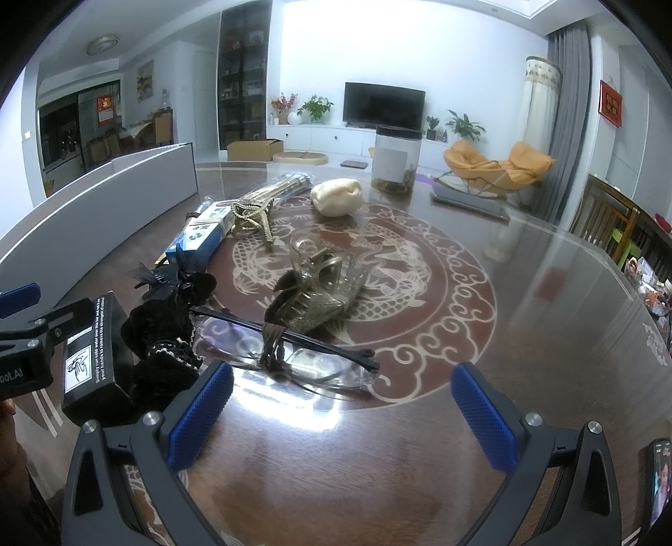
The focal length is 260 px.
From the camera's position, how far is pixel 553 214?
6.109 feet

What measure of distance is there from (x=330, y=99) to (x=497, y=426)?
11.525 feet

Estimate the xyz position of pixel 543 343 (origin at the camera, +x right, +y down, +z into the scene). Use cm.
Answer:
(19.9, 5.5, 19.2)

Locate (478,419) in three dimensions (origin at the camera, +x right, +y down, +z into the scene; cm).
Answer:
(5.2, 4.9, 7.8)

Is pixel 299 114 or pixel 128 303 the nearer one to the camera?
pixel 128 303

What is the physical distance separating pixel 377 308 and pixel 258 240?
0.165 meters

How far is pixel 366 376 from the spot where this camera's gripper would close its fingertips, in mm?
48

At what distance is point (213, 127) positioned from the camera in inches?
128.65

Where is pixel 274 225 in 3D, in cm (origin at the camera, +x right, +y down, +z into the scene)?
(-8.6, -8.1, 32.3)

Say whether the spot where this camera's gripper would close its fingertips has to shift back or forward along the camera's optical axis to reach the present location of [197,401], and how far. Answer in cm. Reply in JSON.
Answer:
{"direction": "back", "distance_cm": 5.4}

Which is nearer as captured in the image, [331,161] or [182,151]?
[182,151]

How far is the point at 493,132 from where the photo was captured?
2215 mm

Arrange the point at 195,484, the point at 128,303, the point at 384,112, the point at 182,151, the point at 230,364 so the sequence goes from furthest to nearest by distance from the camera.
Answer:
1. the point at 384,112
2. the point at 182,151
3. the point at 128,303
4. the point at 230,364
5. the point at 195,484

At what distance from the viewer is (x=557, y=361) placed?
0.175 m

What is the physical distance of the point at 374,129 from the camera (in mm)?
2679

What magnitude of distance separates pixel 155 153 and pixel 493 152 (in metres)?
3.228

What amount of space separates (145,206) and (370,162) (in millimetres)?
2941

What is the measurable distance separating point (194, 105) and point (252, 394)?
4537 mm

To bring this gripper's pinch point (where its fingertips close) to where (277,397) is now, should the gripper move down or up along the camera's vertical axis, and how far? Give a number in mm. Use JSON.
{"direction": "down", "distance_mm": 33}

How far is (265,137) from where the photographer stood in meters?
3.031

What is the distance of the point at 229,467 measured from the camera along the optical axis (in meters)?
0.110

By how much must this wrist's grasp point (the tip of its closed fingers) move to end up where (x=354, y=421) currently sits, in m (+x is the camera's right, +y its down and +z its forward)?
(0.007, 0.044, 0.013)

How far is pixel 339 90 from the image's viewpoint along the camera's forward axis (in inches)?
98.94

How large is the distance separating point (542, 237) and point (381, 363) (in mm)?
467

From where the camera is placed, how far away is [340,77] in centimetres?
240.3

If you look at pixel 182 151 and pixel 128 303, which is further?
pixel 182 151

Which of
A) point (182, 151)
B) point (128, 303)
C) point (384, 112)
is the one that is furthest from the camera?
point (384, 112)
